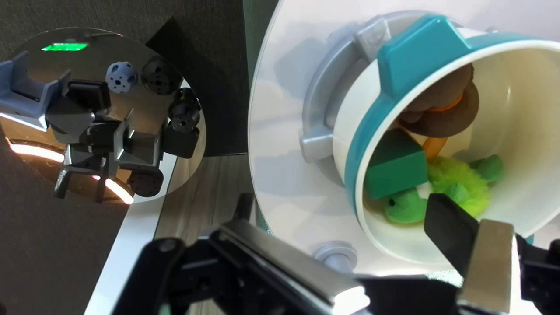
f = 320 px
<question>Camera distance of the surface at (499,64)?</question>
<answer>About 179 mm.</answer>
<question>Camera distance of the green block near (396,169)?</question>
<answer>About 181 mm.</answer>
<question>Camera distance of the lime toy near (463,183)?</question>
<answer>About 191 mm.</answer>
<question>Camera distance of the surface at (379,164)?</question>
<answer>About 179 mm.</answer>
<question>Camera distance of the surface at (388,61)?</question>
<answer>About 127 mm.</answer>
